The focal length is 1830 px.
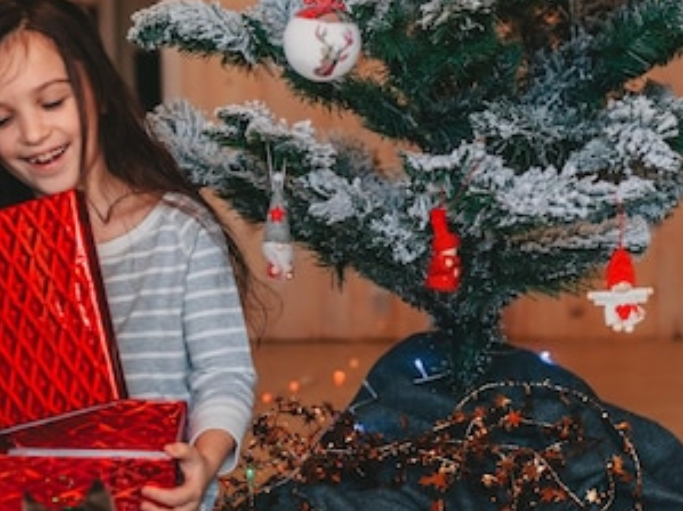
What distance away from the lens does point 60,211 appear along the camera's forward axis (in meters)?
2.00

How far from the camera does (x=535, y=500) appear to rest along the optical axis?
2368 millimetres

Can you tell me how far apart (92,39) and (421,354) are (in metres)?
0.65

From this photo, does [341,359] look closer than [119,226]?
No

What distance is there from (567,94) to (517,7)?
0.47 ft

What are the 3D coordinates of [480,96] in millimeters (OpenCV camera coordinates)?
(184, -210, 2429)

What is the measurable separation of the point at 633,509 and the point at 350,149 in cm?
62

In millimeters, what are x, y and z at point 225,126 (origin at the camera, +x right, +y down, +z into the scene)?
(-153, -169, 2410)

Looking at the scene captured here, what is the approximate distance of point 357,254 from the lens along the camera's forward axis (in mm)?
2440

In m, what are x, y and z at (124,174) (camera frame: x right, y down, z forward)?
(-0.28, -0.10, 2.34)

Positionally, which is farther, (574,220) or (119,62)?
(119,62)

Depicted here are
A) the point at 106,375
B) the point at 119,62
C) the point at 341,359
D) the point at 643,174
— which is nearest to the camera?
the point at 106,375

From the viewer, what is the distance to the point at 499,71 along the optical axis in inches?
94.3

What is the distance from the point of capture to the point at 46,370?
6.51 ft

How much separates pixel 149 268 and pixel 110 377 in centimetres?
31

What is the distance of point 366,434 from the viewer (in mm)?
2477

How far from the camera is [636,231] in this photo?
234 centimetres

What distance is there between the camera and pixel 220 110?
2377 millimetres

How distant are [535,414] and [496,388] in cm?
7

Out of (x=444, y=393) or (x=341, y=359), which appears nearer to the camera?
(x=444, y=393)

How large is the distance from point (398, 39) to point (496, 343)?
0.51 meters

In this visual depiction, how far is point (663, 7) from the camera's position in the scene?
89.9 inches

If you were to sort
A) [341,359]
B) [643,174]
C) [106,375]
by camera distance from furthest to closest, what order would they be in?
[341,359] > [643,174] > [106,375]
